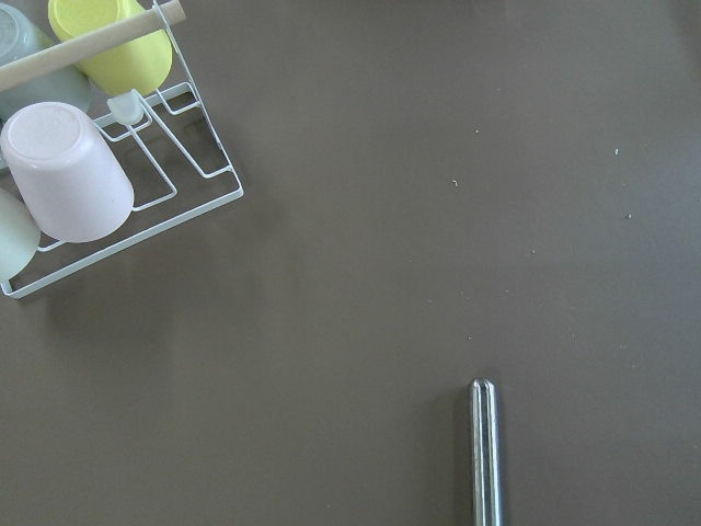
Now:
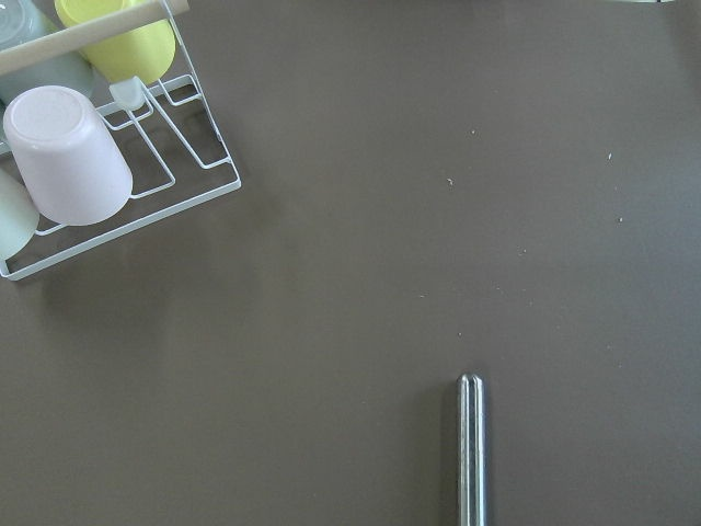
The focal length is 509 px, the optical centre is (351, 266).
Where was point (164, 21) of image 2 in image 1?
[161, 31]
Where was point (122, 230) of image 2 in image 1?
[124, 244]
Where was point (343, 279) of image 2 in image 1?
[350, 286]
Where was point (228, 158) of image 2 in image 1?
[229, 166]
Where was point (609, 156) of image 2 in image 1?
[616, 151]
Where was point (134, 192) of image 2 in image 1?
[135, 204]
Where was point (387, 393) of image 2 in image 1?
[398, 401]
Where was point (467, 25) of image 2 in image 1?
[467, 23]
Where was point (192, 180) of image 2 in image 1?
[193, 190]
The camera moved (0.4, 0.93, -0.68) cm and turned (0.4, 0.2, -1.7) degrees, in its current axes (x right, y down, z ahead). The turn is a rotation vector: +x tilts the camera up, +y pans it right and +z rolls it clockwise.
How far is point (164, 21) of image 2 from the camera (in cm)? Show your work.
In image 1: (161, 31)
Lens distortion: small
Without the rotation = (161, 31) rotated by (-0.4, -0.2, 1.7) degrees = (167, 29)
Disparity in y = 29 - 21 = 8 px, too small to triangulate
Depth ≈ 41.8 cm
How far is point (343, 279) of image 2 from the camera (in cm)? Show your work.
In image 1: (350, 286)
Lens distortion: small
Without the rotation = (350, 286) rotated by (-0.4, -0.2, 1.7) degrees = (348, 289)
Disparity in y = 289 - 279 = 10 px
Pixels from centre = 289 - 266 = 23 px
Depth = (focal length · move down - pixels from centre · move ahead) / disparity = (509 · 0.93 - 23 · (-0.68)) / 10 = (473.37 - (-15.64)) / 10 = 489.01 / 10 = 48.9 cm
